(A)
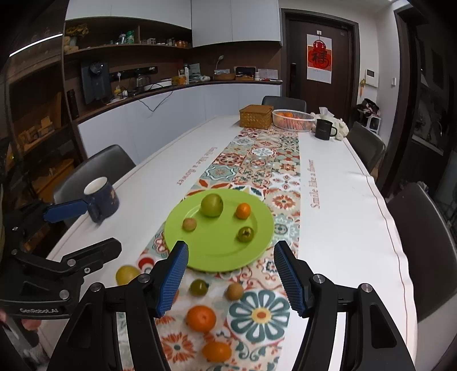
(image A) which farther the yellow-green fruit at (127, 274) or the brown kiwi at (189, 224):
The brown kiwi.
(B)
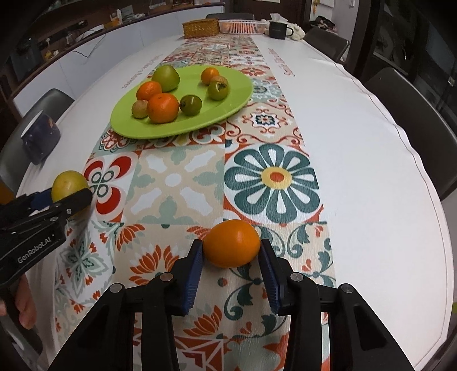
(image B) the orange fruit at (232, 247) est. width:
3.6cm.
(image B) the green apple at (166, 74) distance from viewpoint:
21.1cm.
